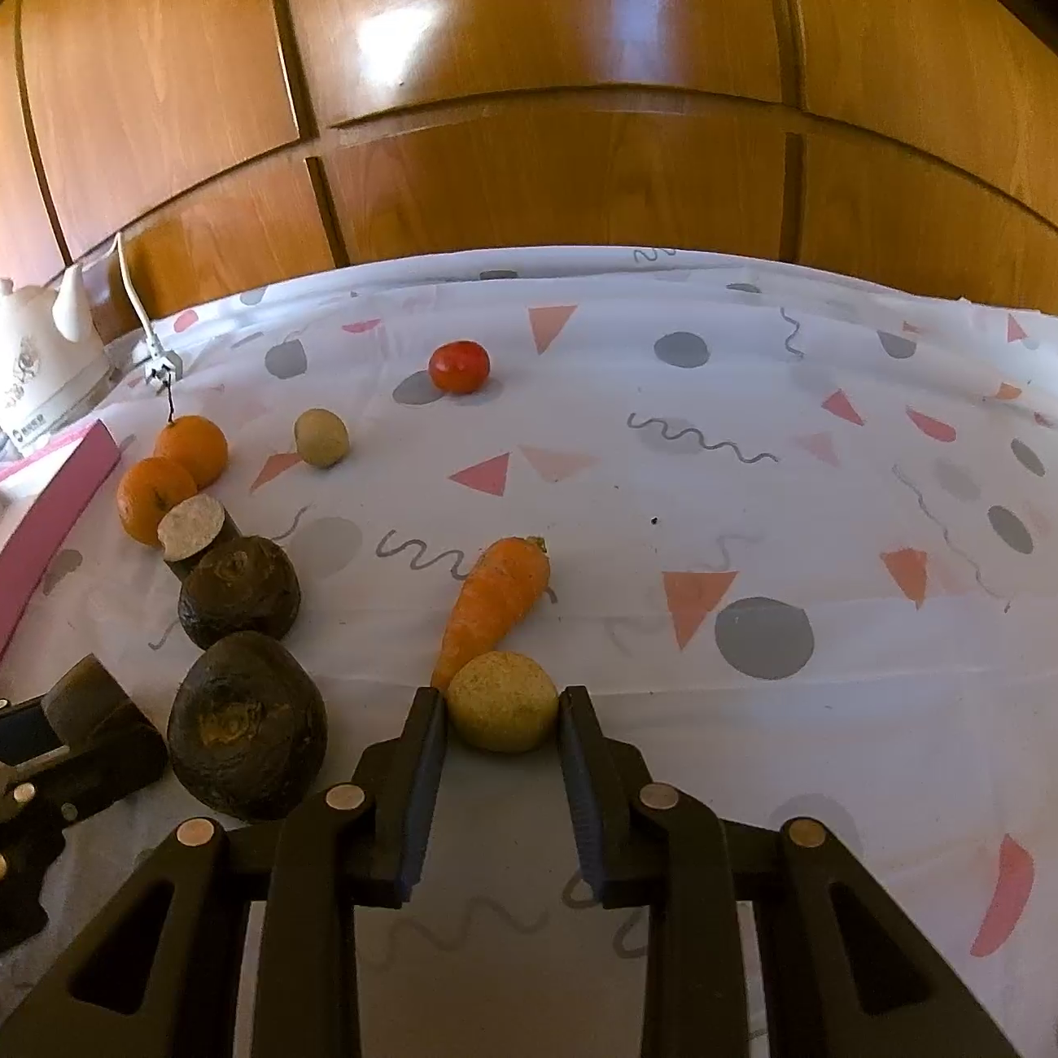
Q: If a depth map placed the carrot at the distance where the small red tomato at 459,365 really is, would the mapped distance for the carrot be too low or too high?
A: too high
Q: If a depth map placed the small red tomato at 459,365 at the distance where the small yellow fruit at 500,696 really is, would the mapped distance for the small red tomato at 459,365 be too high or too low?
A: too low
